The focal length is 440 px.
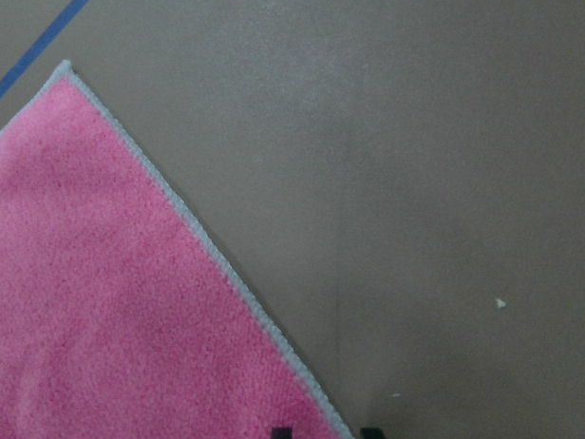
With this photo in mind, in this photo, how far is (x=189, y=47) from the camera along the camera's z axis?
0.728 ft

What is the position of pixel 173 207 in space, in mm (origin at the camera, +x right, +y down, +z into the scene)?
(-55, -5, 202)

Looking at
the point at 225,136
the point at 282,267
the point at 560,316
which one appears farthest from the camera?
the point at 225,136

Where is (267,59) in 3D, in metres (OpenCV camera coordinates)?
(-0.012, -0.076, 0.207)

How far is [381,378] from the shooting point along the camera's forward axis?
16.4 centimetres

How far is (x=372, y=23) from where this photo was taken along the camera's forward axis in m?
0.195

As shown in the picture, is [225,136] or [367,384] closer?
[367,384]

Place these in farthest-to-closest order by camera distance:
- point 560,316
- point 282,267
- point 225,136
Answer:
1. point 225,136
2. point 282,267
3. point 560,316

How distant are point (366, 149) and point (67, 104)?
0.163 m

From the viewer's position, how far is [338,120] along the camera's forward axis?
0.190 m

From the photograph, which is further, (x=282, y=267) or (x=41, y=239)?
(x=41, y=239)

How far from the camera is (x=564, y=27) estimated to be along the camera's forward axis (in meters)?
0.172

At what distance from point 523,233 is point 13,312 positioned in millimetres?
230

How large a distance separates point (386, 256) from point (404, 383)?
0.047 metres

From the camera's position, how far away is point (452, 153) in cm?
17.4

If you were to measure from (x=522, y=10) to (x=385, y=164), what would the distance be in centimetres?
8.4

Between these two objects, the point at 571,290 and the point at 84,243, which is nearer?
the point at 571,290

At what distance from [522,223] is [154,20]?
205 millimetres

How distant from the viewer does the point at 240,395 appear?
17.3 centimetres

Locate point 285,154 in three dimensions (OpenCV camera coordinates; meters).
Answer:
(-0.003, -0.029, 0.194)

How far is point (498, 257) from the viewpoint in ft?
0.529

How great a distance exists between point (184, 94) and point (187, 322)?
0.110 metres

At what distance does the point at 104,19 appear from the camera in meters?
0.244
